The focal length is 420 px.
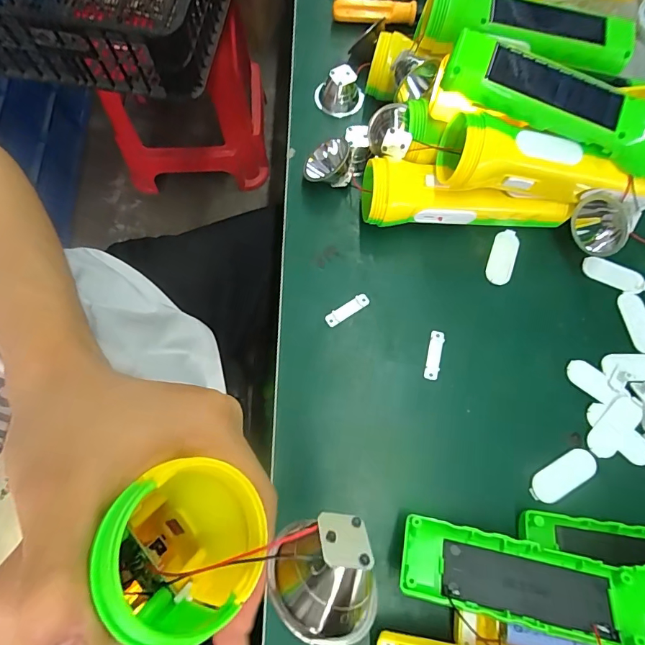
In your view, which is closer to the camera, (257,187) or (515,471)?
(515,471)

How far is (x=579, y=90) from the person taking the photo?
0.262m

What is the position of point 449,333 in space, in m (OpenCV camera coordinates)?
(0.096, 0.008, 0.314)

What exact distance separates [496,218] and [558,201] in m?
0.045

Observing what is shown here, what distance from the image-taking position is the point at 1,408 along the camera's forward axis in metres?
0.252

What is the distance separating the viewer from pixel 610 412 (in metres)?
0.300

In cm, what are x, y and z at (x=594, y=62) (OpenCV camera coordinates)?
(21.7, -20.7, 31.8)

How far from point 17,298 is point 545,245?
0.368 meters

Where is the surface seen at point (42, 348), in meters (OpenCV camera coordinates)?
(-0.127, 0.011, 0.191)

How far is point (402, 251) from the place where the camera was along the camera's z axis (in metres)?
0.336

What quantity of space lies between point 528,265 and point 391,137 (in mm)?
152

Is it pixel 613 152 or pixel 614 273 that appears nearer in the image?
pixel 613 152

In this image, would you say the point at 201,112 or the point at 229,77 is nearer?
the point at 229,77

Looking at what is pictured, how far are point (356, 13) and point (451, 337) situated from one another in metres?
0.332

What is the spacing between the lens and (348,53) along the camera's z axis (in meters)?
0.386

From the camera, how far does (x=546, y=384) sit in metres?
0.308

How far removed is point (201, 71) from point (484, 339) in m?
0.713

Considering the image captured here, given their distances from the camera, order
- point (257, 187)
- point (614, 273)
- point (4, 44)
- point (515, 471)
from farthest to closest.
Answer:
point (257, 187), point (4, 44), point (614, 273), point (515, 471)

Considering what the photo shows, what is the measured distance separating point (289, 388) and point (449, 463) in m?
0.124

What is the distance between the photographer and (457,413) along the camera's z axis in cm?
30.3

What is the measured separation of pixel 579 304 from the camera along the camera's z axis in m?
0.329

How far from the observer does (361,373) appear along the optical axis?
1.019 ft

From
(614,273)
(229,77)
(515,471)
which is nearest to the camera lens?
(515,471)
